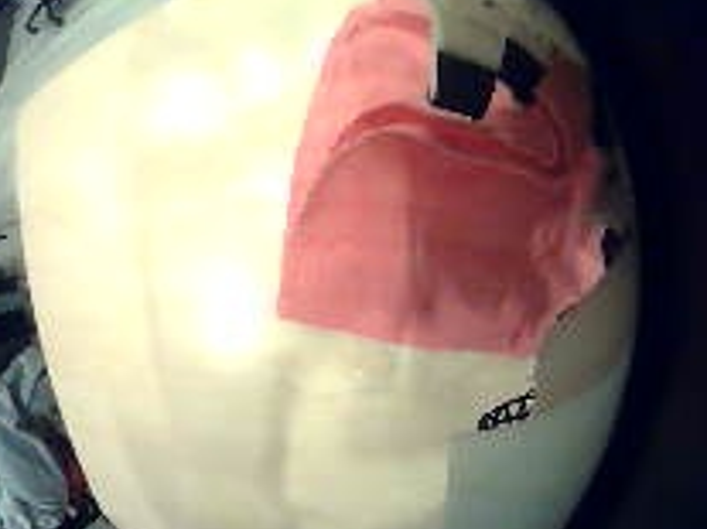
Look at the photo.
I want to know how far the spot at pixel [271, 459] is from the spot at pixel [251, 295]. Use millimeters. around 142 mm
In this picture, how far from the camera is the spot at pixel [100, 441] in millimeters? around 152 mm
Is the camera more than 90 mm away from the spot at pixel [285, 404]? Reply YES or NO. YES
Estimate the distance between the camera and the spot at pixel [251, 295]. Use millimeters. around 163 mm
